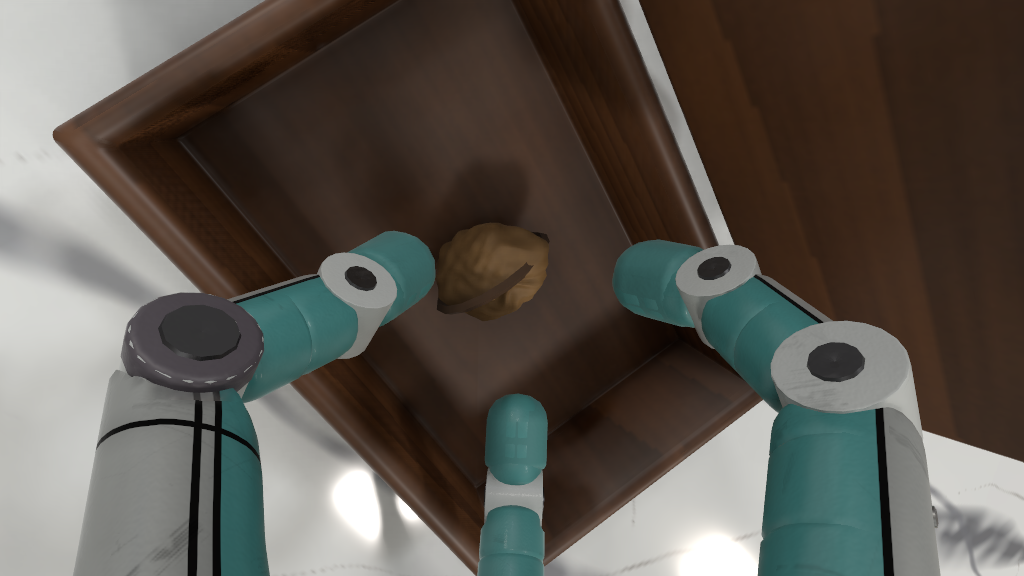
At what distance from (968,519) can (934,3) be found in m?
0.382

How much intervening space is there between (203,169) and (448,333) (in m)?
0.083

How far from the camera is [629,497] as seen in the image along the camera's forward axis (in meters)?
0.160

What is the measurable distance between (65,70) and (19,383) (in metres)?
0.086

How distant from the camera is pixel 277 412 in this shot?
169mm

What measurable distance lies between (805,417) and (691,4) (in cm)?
8.4

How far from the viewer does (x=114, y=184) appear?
96mm

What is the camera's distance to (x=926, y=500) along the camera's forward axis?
0.174ft

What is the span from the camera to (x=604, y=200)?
0.571 ft

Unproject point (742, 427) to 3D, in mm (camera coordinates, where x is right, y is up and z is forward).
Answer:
(105, -64, 238)

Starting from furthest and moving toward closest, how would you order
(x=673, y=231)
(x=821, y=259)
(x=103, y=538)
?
(x=673, y=231)
(x=821, y=259)
(x=103, y=538)

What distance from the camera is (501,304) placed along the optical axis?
0.148 m

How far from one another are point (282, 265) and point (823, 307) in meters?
0.145

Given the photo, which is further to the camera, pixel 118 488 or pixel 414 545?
pixel 414 545

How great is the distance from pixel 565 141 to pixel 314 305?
0.109 meters

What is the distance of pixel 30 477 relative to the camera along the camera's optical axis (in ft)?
0.501

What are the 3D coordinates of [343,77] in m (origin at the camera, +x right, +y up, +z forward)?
(-0.045, 0.056, 0.140)

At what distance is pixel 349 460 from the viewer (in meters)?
0.183

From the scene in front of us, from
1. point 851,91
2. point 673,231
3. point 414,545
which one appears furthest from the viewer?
point 414,545

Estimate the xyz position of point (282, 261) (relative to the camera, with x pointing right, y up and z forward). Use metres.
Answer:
(-0.065, 0.008, 0.148)

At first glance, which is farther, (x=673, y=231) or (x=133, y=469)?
(x=673, y=231)

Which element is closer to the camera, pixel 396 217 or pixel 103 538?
pixel 103 538

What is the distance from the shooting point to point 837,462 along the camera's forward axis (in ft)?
0.179
